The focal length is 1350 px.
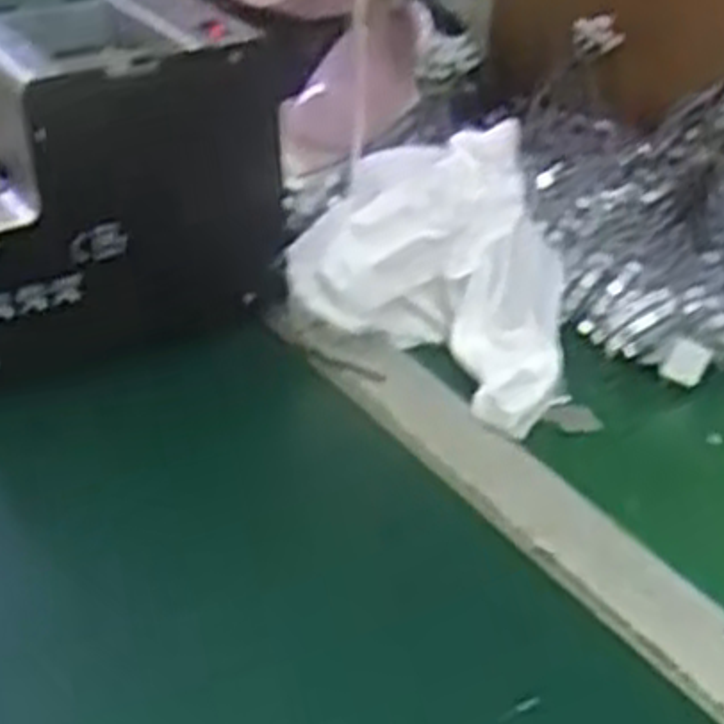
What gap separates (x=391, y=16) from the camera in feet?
3.144

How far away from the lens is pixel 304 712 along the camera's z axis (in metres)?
0.571

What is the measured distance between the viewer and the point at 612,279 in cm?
73.2

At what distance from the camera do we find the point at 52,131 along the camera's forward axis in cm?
64.5

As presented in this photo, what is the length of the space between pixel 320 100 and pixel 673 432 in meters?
0.401

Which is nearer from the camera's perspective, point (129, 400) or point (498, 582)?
point (498, 582)

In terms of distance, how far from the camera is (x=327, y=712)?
0.569 metres

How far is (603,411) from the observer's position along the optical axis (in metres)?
0.705

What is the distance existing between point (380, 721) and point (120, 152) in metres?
0.298

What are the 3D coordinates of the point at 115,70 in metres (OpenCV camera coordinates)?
(-0.117, -0.138, 0.659)

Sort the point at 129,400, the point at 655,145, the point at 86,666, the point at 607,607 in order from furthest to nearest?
the point at 655,145
the point at 129,400
the point at 86,666
the point at 607,607

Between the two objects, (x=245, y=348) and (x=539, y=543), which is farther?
(x=245, y=348)

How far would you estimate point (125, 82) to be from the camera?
64.7 centimetres

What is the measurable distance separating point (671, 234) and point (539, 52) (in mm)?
364

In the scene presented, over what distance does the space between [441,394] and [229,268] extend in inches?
5.57

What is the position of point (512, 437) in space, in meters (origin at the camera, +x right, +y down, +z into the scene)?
(0.071, 0.036, 0.632)

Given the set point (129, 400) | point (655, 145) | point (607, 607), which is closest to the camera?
point (607, 607)

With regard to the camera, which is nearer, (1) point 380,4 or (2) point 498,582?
(2) point 498,582

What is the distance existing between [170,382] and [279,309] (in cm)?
7.4

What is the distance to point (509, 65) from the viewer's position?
1084 mm

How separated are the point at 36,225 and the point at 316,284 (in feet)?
0.466

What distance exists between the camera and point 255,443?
2.059 ft

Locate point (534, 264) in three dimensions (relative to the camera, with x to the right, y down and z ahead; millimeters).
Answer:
(90, -51, 707)
